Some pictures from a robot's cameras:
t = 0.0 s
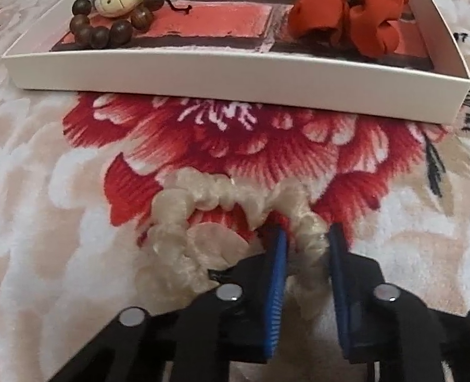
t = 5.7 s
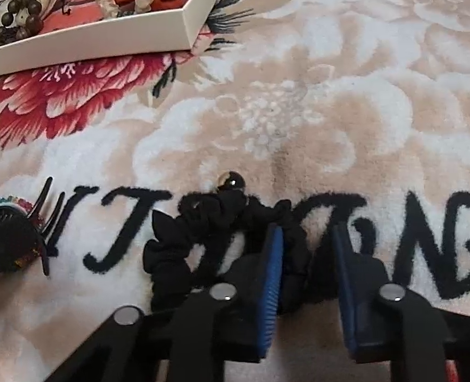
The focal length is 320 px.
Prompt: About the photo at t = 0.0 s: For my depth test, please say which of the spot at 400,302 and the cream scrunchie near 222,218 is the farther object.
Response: The cream scrunchie near 222,218.

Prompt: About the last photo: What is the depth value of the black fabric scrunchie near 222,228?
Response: 13.7 cm.

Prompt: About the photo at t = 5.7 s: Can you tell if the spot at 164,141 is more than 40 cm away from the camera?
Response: Nope.

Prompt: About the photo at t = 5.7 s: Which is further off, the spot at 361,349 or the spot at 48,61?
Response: The spot at 48,61.

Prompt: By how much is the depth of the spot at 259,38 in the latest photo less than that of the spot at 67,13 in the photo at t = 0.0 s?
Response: 3.6 cm.

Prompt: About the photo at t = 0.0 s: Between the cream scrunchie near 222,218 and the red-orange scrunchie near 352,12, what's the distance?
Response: 13.7 cm.

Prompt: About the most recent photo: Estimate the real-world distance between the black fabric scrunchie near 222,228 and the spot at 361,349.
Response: 8.3 cm.

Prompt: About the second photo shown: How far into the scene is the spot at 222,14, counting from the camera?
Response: 25.0 cm.

